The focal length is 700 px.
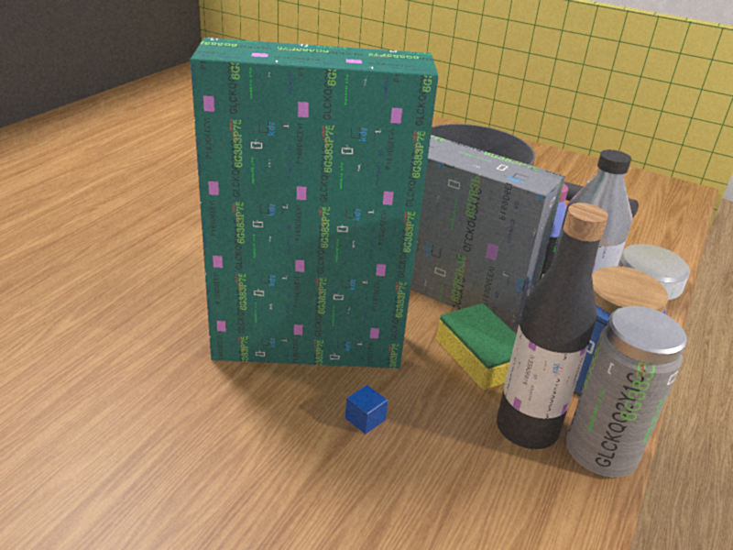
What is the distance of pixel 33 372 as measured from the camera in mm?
675

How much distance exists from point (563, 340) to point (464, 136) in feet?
1.789

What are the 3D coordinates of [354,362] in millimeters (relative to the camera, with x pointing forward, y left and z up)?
(711, 13, -89)

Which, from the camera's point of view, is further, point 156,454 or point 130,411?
point 130,411

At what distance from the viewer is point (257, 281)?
0.654 m

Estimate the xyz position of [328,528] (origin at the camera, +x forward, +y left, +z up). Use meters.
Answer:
(0.554, 0.030, -0.201)

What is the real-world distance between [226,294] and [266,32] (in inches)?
35.75

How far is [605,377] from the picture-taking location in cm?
56.8

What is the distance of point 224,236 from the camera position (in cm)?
62.6

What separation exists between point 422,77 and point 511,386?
10.97 inches

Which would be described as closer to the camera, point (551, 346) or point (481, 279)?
point (551, 346)

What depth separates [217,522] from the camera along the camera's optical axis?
0.551 metres

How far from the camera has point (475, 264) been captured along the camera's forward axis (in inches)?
30.29

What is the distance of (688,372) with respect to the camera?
2.032 m

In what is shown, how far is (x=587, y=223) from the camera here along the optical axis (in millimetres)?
524

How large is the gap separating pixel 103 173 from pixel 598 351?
76.6 centimetres

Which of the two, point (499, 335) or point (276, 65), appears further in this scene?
point (499, 335)
